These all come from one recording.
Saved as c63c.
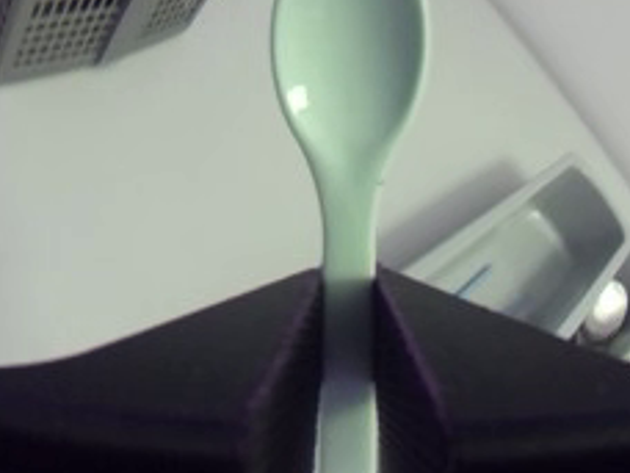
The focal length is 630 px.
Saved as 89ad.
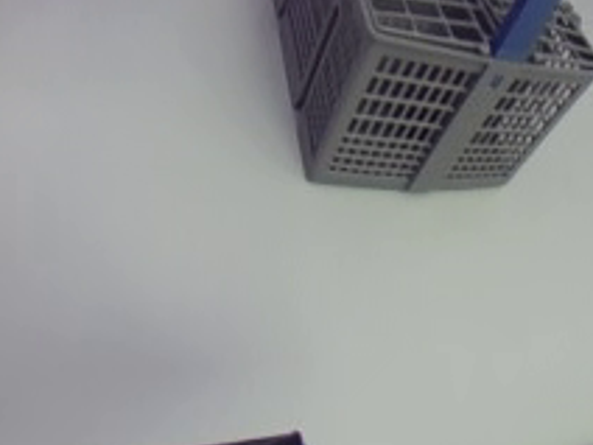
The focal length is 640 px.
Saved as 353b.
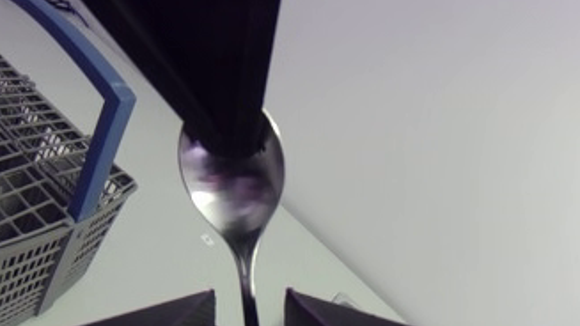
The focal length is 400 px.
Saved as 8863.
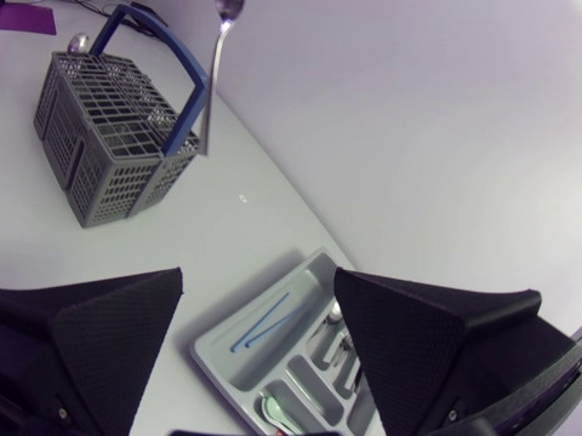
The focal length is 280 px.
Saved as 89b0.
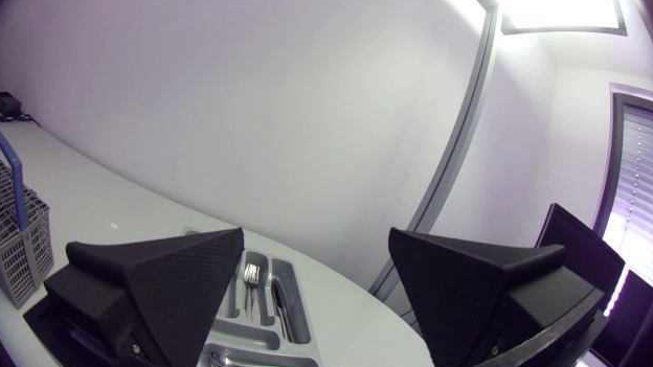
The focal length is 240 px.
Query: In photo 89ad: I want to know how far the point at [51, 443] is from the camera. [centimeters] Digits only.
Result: 26.1
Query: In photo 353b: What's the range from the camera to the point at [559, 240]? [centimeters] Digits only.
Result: 60.2
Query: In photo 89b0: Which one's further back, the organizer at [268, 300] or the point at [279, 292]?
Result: point at [279, 292]
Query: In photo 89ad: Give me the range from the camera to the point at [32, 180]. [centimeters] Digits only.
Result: 33.9
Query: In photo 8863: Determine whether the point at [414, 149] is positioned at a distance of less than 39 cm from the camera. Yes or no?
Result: No.
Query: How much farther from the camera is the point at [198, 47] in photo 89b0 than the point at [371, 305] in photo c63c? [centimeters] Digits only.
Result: 46.4
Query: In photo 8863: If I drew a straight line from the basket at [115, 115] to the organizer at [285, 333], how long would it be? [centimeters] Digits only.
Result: 37.6
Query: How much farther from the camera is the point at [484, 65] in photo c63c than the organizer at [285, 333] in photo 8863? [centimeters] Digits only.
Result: 20.5
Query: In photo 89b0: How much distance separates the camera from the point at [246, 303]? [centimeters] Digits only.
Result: 41.3
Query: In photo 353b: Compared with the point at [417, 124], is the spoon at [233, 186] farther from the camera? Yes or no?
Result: No.
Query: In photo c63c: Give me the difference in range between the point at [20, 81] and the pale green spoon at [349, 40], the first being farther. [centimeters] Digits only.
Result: 19.0
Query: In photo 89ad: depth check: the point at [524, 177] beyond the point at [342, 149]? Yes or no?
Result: Yes.
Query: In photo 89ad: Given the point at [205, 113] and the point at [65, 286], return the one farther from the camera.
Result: point at [205, 113]
